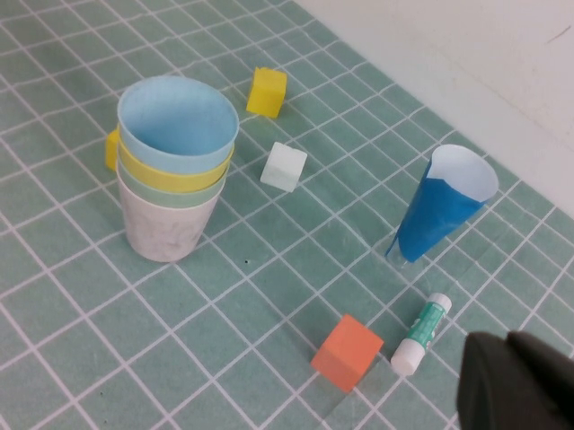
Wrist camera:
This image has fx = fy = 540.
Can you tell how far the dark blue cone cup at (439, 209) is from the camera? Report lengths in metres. 0.418 m
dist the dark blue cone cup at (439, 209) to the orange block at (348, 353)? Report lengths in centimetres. 13.0 cm
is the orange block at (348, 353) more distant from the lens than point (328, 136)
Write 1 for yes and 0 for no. 0
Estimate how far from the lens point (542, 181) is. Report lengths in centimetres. 62.8 cm
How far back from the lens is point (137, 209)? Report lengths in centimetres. 38.6 cm
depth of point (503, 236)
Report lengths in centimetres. 56.9 cm
